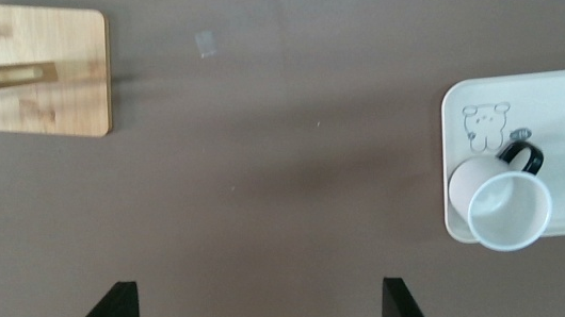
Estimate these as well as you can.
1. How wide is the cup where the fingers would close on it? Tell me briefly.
Best guess: 9.5 centimetres.
